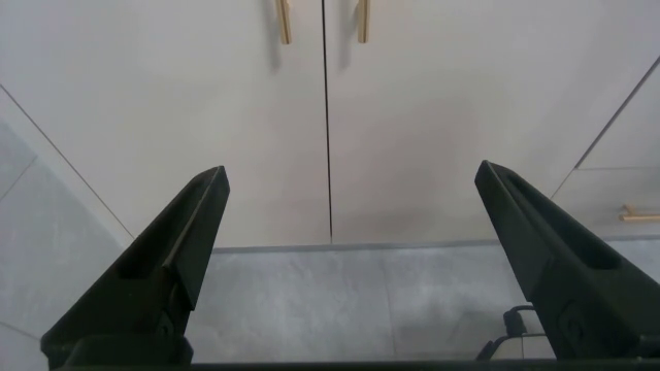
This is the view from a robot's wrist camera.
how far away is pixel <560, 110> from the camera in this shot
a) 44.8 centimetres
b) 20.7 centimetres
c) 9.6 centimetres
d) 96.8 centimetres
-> a
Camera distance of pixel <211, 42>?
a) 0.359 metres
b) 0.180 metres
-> a
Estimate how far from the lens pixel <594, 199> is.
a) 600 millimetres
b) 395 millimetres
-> a
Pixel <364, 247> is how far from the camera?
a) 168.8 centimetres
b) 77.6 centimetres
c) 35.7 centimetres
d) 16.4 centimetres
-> b
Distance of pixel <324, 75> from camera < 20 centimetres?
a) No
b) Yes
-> a
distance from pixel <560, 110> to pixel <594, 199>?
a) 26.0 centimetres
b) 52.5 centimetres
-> a
